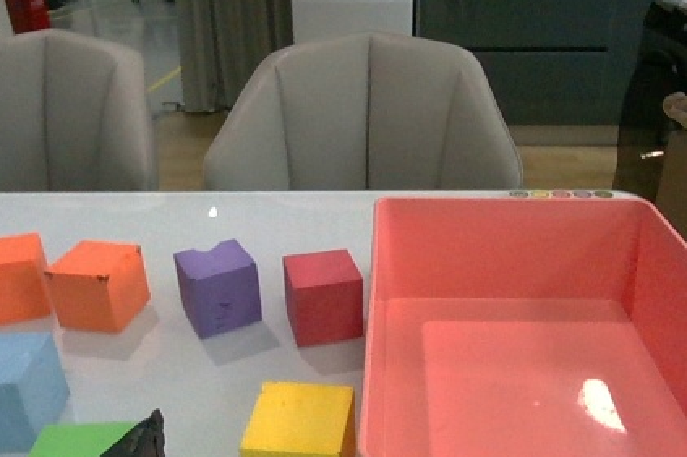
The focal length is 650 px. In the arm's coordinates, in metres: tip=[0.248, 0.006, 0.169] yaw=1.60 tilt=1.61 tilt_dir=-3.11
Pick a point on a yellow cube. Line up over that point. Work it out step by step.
Yellow cube: pixel (298, 436)
Going straight down, the gripper lands: below the image
Gap right in the image ≈ -0.047 m
Gap up in the image ≈ 0.215 m
Image right, in the arm's axes = (cos(yaw), sin(yaw)) = (cos(1.60), sin(1.60)) = (-0.029, 1.000)
Image up, in the arm's axes = (-sin(yaw), cos(yaw)) = (-1.000, -0.029)
Move = gap right × image right + gap up × image up = -0.047 × (-0.029, 1.000) + 0.215 × (-1.000, -0.029) = (-0.214, -0.053) m
New position = tip + move = (0.248, 0.006) + (-0.214, -0.053) = (0.034, -0.047) m
Distance to move = √((-0.214)² + (-0.053)²) = 0.220 m
Lined up already (within 0.02 m)? 0.220 ≥ 0.02, so no
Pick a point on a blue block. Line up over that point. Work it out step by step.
Blue block: pixel (4, 391)
Going straight down, the gripper lands: below the image
Gap right in the image ≈ -0.250 m
Gap up in the image ≈ 0.268 m
Image right, in the arm's axes = (cos(yaw), sin(yaw)) = (cos(1.60), sin(1.60)) = (-0.029, 1.000)
Image up, in the arm's axes = (-sin(yaw), cos(yaw)) = (-1.000, -0.029)
Move = gap right × image right + gap up × image up = -0.250 × (-0.029, 1.000) + 0.268 × (-1.000, -0.029) = (-0.261, -0.258) m
New position = tip + move = (0.248, 0.006) + (-0.261, -0.258) = (-0.013, -0.252) m
Distance to move = √((-0.261)² + (-0.258)²) = 0.367 m
Lined up already (within 0.02 m)? 0.367 ≥ 0.02, so no
